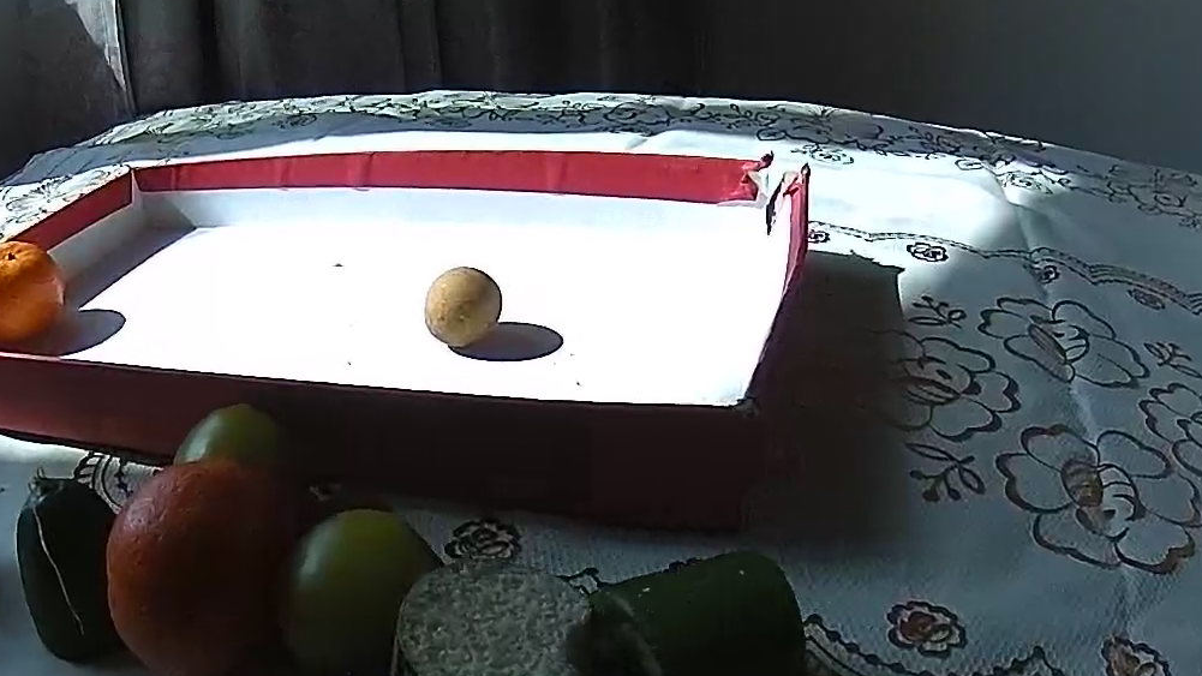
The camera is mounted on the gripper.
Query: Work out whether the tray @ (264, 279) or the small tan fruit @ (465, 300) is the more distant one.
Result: the tray
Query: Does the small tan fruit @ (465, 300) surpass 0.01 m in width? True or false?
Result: true
